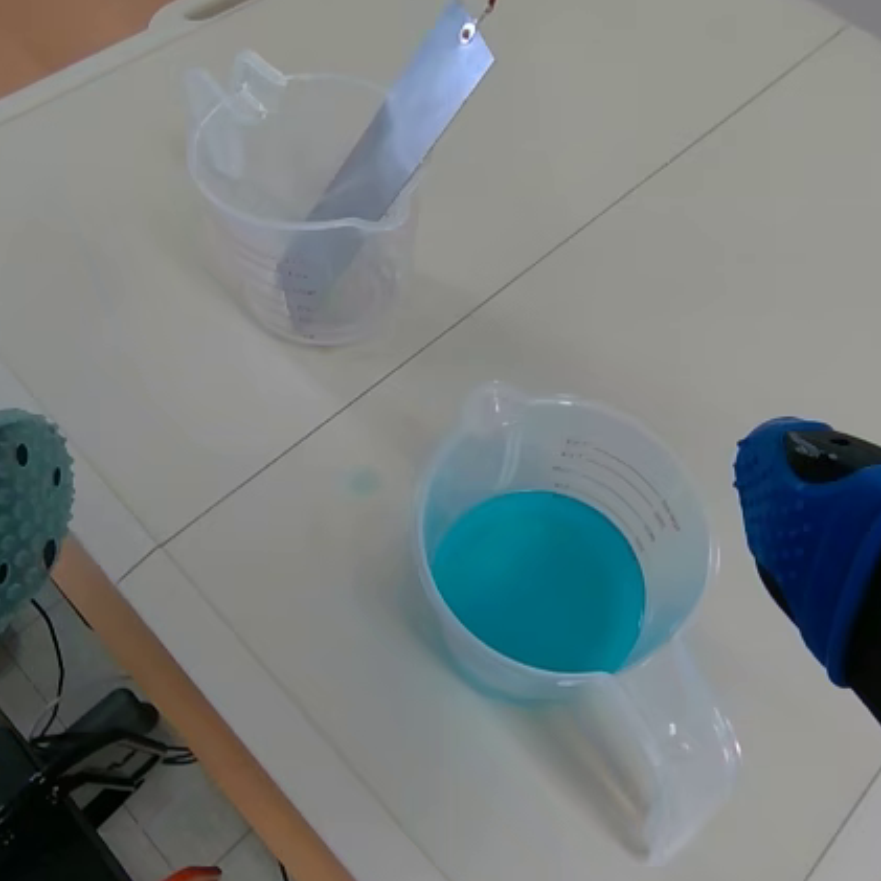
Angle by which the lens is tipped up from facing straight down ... 27 degrees
